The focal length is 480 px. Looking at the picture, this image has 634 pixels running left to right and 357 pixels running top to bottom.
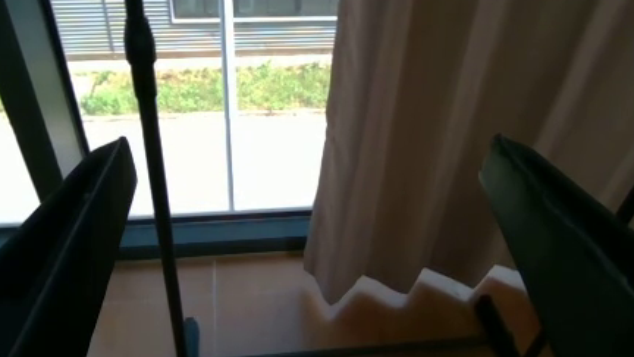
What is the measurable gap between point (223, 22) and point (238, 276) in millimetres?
687

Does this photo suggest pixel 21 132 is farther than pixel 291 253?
No

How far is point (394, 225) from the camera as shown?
1.172 meters

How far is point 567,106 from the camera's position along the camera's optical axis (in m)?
0.998

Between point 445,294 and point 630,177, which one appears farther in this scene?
point 445,294

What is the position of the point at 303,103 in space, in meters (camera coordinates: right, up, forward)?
(-0.038, 0.190, 1.216)

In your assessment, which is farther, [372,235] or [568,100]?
[372,235]

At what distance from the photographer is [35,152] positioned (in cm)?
96.8

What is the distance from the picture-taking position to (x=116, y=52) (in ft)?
3.504

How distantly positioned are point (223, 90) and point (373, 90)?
410 mm

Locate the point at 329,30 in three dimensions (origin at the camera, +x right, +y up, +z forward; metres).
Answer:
(0.027, 0.344, 1.110)

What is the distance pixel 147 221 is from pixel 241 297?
1.155ft

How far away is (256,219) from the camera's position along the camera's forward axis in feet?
4.592

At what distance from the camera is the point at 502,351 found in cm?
121.0

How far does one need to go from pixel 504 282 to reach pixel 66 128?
123.3cm

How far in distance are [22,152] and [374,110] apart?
740 mm

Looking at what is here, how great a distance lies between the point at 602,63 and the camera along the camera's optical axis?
1.003 m

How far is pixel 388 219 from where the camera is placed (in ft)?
3.838

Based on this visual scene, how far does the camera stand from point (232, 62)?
1123 millimetres

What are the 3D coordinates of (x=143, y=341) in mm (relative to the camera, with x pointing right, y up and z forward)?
(-438, -411, 1166)

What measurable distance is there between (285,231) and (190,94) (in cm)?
47.6
